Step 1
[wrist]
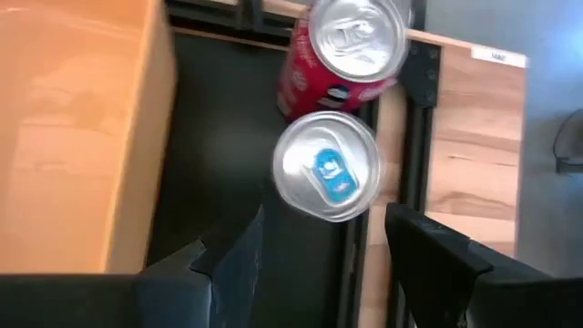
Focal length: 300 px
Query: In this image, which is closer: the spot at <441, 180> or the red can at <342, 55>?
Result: The red can at <342, 55>
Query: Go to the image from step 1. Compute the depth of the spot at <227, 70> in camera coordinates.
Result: 26.3 cm
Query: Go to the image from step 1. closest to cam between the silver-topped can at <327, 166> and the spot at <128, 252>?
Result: The silver-topped can at <327, 166>
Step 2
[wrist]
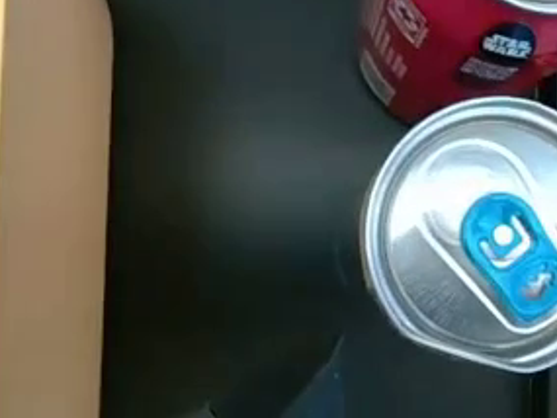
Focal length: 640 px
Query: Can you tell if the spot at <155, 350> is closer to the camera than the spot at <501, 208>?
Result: No
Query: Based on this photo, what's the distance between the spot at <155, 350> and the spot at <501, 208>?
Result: 16.6 cm
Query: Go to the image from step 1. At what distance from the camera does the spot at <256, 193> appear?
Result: 26.2 cm
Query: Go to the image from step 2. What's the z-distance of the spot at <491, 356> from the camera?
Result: 11.1 cm
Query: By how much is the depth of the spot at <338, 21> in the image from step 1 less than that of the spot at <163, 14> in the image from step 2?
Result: 9.6 cm
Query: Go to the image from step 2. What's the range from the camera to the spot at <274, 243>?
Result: 24.5 cm
